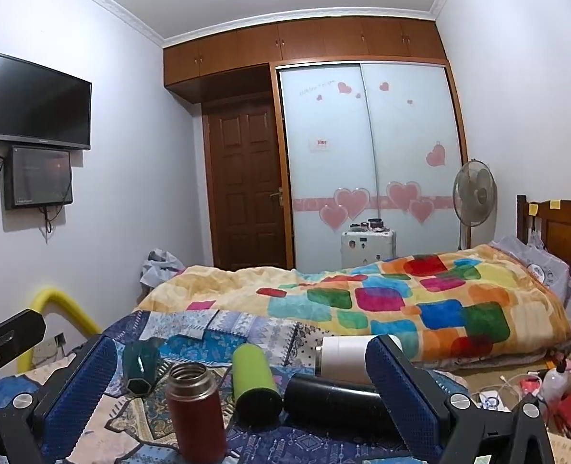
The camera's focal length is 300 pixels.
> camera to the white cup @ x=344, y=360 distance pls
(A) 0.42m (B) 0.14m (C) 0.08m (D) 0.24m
A
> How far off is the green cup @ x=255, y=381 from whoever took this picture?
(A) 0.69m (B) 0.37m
B
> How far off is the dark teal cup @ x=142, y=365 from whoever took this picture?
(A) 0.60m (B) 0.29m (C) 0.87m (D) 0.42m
D
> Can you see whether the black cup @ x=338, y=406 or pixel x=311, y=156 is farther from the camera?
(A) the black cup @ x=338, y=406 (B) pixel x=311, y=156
B
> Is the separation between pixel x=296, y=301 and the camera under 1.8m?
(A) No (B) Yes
B
